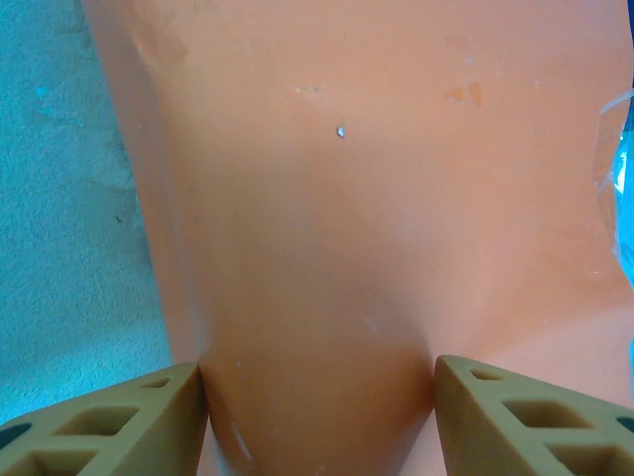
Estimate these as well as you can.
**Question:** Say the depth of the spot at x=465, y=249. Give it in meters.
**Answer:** 0.096

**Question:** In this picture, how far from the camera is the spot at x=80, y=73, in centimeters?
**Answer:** 11.1

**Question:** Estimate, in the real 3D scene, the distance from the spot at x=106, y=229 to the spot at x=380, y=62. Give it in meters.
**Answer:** 0.089

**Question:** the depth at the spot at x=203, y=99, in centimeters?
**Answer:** 6.8

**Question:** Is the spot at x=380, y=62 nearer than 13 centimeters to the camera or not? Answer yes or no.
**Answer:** yes

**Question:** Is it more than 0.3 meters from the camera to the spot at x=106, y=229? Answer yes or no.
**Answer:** no

